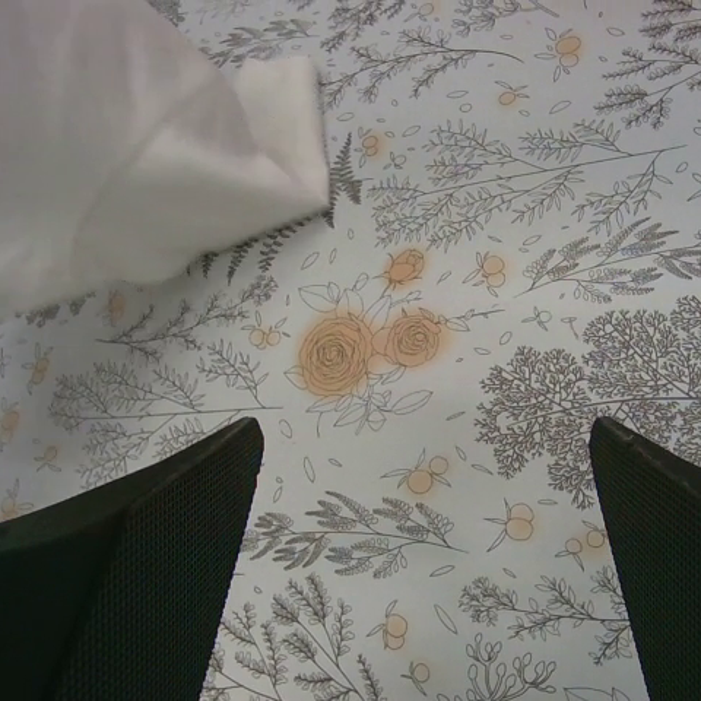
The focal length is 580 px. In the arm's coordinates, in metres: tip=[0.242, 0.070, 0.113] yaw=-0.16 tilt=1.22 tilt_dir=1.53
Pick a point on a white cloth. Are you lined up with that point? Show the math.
White cloth: at (119, 161)
Going straight down, the gripper lands at: (501, 478)
Offset right in the picture ≈ -0.133 m
Offset up in the picture ≈ 0.118 m
Picture right, in the arm's axes = (cos(yaw), sin(yaw)) = (cos(-0.16), sin(-0.16)) = (0.987, -0.159)
Picture up, in the arm's axes = (-sin(yaw), cos(yaw)) = (0.159, 0.987)
Move = offset right × picture right + offset up × picture up = -0.133 × (0.987, -0.159) + 0.118 × (0.159, 0.987) = (-0.113, 0.138) m
Goal = tip + move = (0.242, 0.070) + (-0.113, 0.138) = (0.129, 0.208) m
Distance to move = √((-0.113)² + 0.138²) = 0.178 m
Lined up (within 0.02 m)? 0.178 ≥ 0.02, so no
